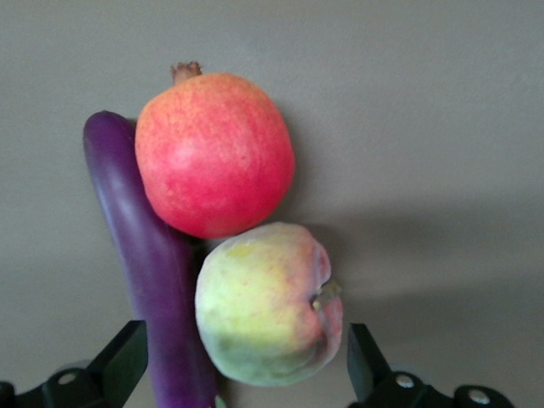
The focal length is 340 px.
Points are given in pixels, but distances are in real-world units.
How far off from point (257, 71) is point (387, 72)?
0.075 meters

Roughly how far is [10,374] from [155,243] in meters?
0.171

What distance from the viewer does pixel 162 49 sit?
0.208m

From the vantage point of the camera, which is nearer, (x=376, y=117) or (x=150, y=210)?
(x=150, y=210)

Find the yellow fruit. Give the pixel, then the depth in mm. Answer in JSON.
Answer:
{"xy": [266, 305], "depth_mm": 144}

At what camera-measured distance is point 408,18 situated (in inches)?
7.45

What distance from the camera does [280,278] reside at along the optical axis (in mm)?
147

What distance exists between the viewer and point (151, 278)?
6.94 inches

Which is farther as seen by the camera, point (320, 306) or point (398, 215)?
point (398, 215)

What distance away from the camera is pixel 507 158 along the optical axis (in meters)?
0.188

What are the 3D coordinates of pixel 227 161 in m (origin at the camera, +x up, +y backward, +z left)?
(0.017, -0.137, 0.018)

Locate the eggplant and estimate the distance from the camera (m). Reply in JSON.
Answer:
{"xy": [152, 267], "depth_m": 0.176}

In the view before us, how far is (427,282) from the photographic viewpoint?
0.198 meters

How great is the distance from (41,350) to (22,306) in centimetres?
3.3

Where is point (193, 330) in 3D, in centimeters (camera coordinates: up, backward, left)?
(-6.8, -18.3, 4.2)

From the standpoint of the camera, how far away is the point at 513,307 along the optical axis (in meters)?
0.193

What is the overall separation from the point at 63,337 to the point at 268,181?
0.193 m

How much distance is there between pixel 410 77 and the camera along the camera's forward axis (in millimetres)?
191

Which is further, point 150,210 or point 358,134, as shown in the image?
point 358,134
